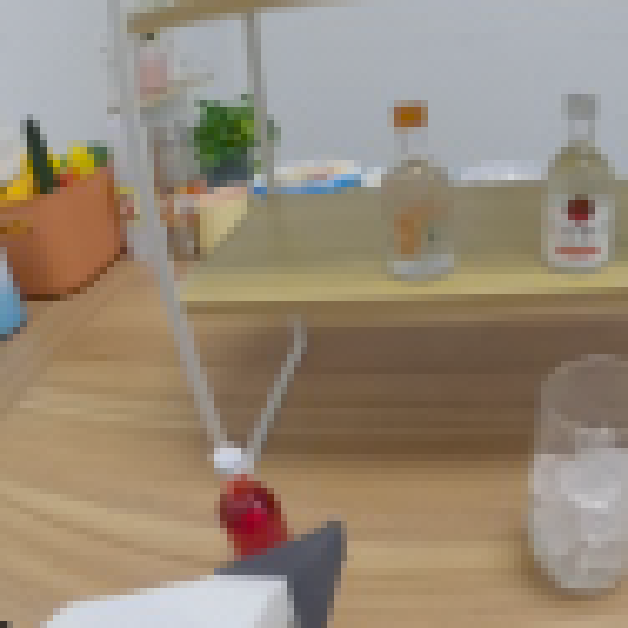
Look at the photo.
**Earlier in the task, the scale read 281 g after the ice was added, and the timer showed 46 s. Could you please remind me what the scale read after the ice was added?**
281 g

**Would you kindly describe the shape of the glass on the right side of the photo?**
Rounded, tapering towards the bottom

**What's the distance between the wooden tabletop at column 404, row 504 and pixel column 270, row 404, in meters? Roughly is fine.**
around 0.16 m

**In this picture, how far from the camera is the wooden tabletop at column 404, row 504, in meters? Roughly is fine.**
around 0.39 m

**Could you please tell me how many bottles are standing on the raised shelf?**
There are two bottles standing on the raised shelf.

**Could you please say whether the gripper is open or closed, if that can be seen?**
I can't tell from this view

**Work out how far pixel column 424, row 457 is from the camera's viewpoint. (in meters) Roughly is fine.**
around 0.42 m

